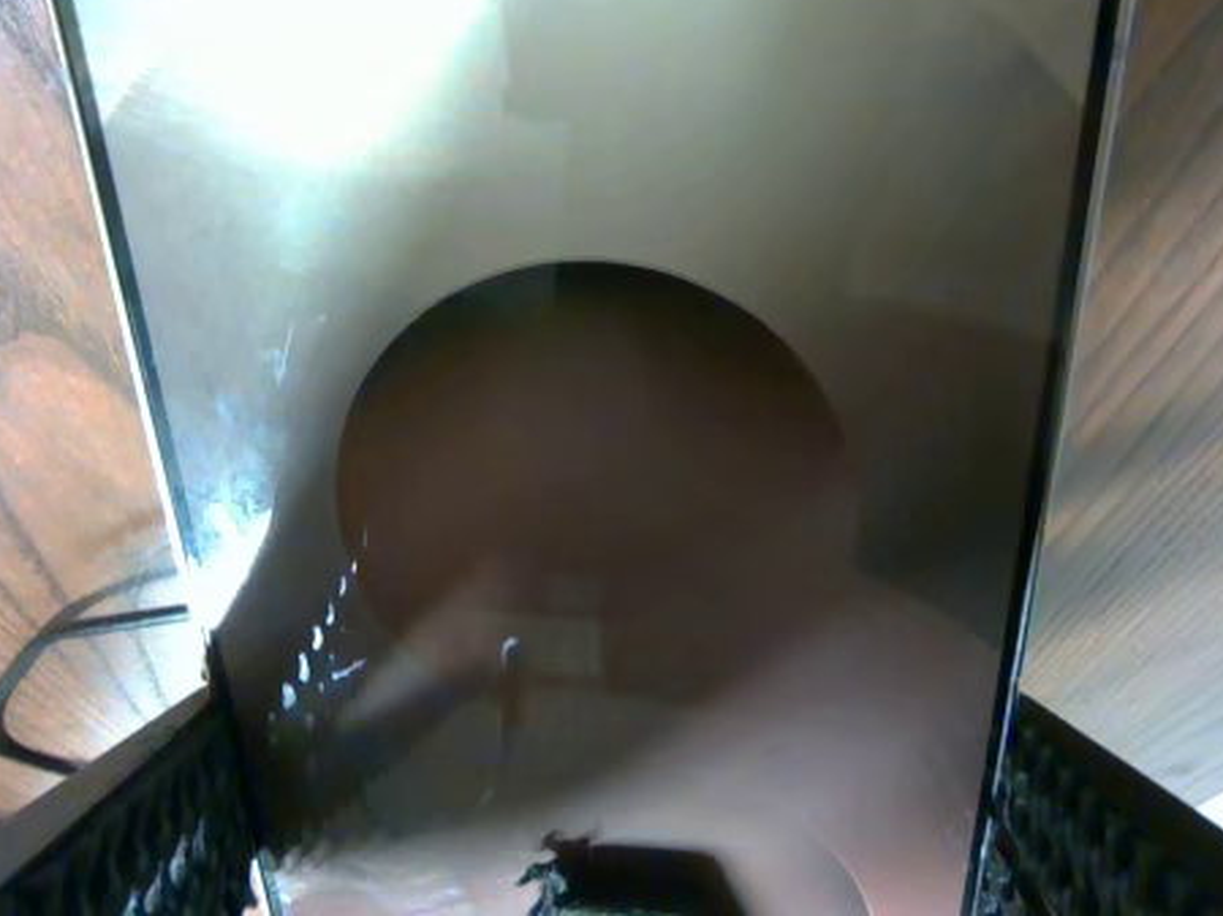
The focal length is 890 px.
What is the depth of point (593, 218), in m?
0.077
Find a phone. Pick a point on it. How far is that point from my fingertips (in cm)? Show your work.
Where the fingertips would meet: pixel (626, 741), depth ≈ 9.5 cm
Phone: pixel (601, 218), depth ≈ 7.7 cm
Ahead = object depth - fingertip depth = 7.7 - 9.5 = -1.8 cm
Right of the fingertips ≈ -0.2 cm
Down from the fingertips ≈ -5.2 cm
Distance = √(ahead² + right² + down²) = √((-1.8)² + (-0.2)² + (-5.2)²) = 5.5 cm
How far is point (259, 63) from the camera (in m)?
0.072
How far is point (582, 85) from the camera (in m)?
0.073
